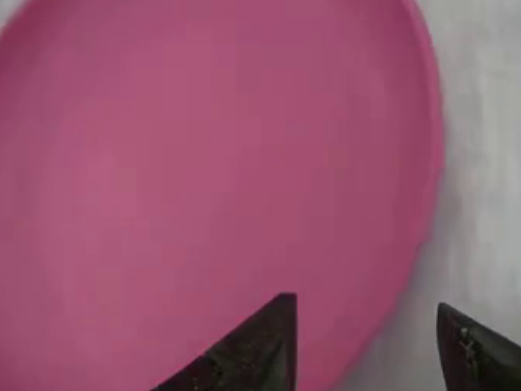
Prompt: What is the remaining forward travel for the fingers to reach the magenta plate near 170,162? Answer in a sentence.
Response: The remaining forward travel before the fingers are even with the magenta plate near 170,162 is 94 mm.

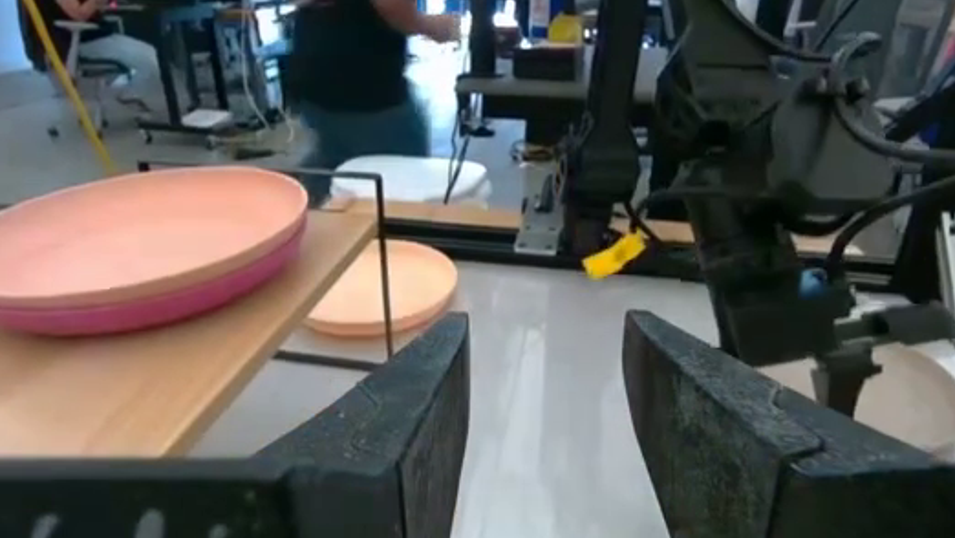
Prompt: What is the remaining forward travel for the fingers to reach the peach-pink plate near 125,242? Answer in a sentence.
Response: The remaining forward travel before the fingers are even with the peach-pink plate near 125,242 is 263 mm.

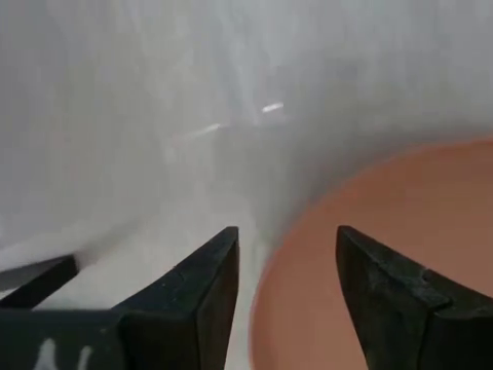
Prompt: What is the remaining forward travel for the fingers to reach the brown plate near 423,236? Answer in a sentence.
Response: The remaining forward travel before the fingers are even with the brown plate near 423,236 is 29 mm.

